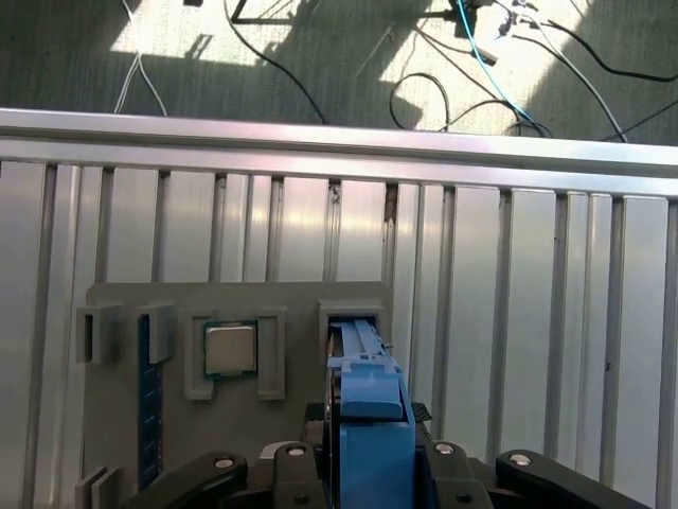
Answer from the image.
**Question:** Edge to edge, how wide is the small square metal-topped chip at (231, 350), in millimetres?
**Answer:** 32 mm

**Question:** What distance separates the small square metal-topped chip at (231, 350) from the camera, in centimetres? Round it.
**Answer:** 27 cm

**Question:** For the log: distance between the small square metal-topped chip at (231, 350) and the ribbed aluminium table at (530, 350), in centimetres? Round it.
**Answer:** 20 cm

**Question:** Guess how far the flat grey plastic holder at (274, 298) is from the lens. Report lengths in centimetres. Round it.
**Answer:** 28 cm

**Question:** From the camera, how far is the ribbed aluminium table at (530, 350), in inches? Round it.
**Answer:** 12 in

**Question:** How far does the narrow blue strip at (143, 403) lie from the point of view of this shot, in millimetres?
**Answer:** 257 mm

